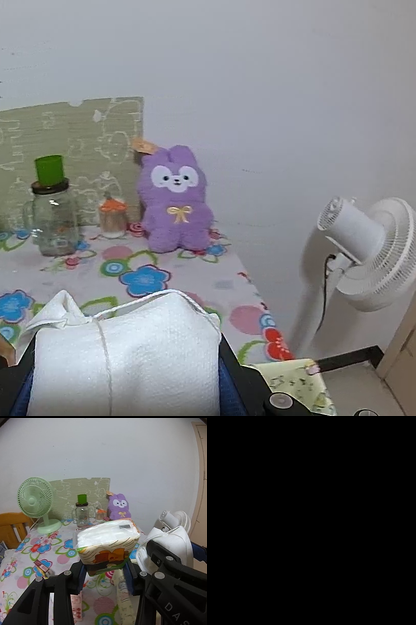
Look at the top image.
Measure how much further back the purple plush bunny at (175, 203) is relative to the pale yellow patterned fabric bin at (294, 379). Measure in centimetres. Just the number.
34.4
Measure how much further back pixel (121, 108) is relative to pixel (208, 333). Measure in centimetres. Just the number.
51.9
Measure how much further back the white floor fan at (371, 246) is relative to pixel (312, 399). Measure in centimetres. Just the number.
44.8
Measure how much further back pixel (253, 203) is relative to pixel (253, 385). Measure in centimetres. Just the number.
68.9
